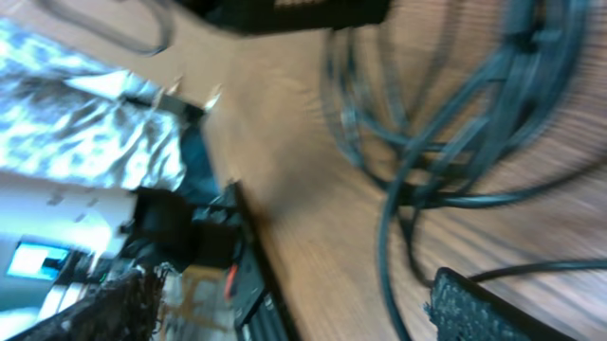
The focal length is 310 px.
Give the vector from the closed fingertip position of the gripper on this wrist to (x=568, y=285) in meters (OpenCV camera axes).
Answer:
(0.140, 0.026, 0.065)

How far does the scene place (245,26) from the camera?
0.440ft

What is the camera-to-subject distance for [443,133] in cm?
24.7

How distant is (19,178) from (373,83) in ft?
1.19

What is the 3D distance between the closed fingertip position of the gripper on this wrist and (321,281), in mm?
226

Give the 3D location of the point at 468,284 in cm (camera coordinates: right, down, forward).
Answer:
(4.3, 3.0, 7.8)

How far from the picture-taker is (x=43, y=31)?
0.66 meters

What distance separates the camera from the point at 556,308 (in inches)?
6.33

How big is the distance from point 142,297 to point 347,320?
0.744ft

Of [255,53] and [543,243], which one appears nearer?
[543,243]

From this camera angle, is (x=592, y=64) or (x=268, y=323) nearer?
(x=592, y=64)

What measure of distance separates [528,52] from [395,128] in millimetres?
179

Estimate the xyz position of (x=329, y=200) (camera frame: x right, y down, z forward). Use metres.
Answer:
(0.031, 0.034, 0.336)

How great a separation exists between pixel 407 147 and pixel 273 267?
21.9 cm

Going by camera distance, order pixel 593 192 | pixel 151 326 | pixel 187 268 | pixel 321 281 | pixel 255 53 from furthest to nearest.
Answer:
pixel 255 53 → pixel 187 268 → pixel 321 281 → pixel 593 192 → pixel 151 326

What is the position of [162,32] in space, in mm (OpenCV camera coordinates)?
(-334, -329, 738)

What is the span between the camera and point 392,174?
0.907 ft

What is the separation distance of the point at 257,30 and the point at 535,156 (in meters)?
0.18

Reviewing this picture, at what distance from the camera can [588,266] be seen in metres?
0.16

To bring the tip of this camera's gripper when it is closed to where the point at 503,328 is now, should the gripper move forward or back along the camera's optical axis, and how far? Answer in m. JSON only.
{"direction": "back", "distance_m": 0.033}

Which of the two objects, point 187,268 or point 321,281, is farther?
point 187,268

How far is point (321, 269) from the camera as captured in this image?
0.31 metres

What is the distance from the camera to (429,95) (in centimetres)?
27.1

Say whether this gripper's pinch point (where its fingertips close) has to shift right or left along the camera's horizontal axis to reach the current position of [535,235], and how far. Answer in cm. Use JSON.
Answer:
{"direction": "right", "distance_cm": 13.7}

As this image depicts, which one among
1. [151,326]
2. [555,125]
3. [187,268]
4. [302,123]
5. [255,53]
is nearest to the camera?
[151,326]

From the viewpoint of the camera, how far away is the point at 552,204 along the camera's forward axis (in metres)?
0.18

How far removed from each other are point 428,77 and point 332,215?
6.39 inches
